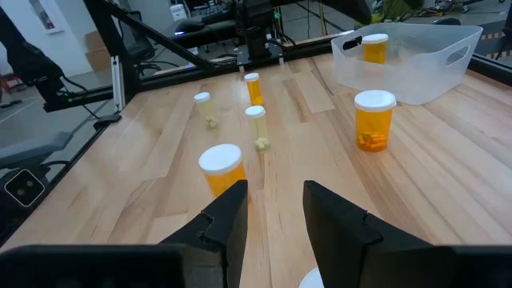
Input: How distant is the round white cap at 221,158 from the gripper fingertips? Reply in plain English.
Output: Measured at the fingertips, my distance to the round white cap at 221,158 is 0.162 meters.
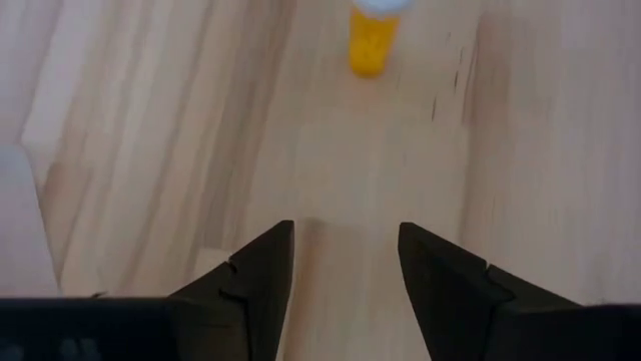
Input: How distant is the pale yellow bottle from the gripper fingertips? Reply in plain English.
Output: Measured at the fingertips, my distance to the pale yellow bottle is 0.098 meters.
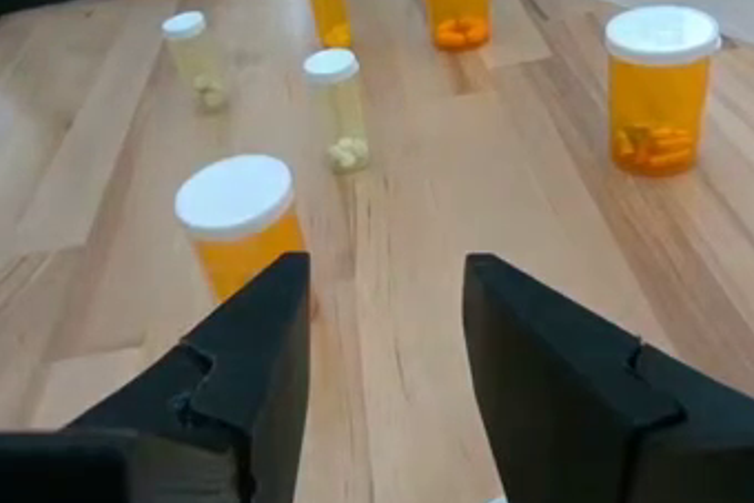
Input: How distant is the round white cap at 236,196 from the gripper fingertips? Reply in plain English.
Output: Measured at the fingertips, my distance to the round white cap at 236,196 is 0.162 meters.
